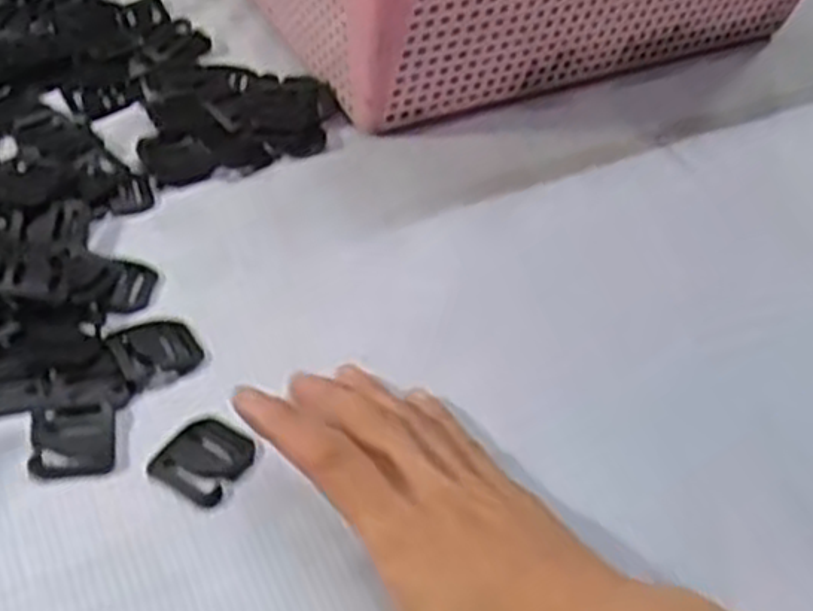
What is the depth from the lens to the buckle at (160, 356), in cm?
42.7
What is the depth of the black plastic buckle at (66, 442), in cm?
39.1
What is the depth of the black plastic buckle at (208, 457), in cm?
39.0
